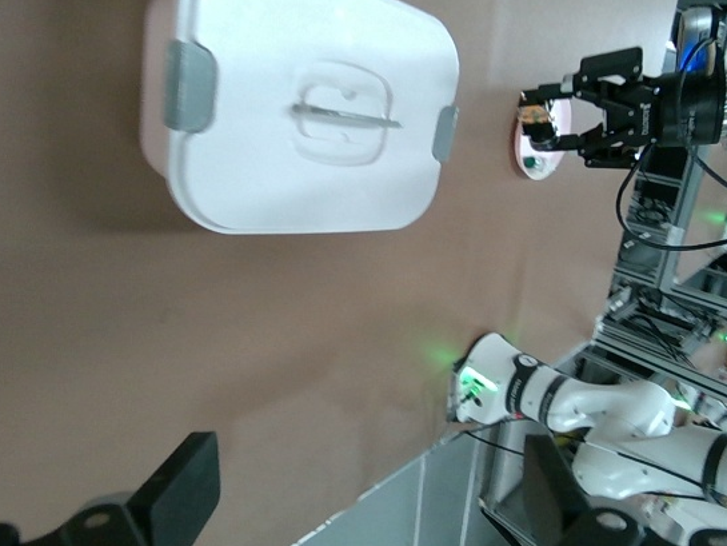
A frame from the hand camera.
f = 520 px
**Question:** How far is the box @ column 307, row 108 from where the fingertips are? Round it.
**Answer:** approx. 38 cm

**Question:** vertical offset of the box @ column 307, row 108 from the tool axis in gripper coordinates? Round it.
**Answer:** up: 18 cm

